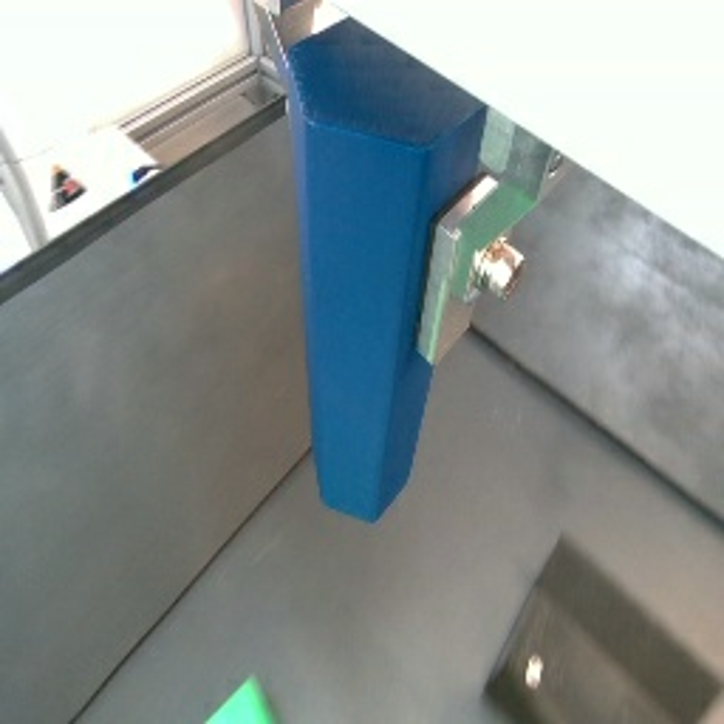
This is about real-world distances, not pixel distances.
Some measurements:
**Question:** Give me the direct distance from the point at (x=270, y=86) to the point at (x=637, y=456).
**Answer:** ~80.1 cm.

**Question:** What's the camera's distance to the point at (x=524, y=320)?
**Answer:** ~46.4 cm.

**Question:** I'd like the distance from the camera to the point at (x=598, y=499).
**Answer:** ~40.2 cm.

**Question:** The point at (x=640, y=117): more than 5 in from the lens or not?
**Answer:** No.

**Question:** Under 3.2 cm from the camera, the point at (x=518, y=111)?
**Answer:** No.

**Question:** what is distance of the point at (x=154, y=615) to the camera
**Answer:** ~34.7 cm.

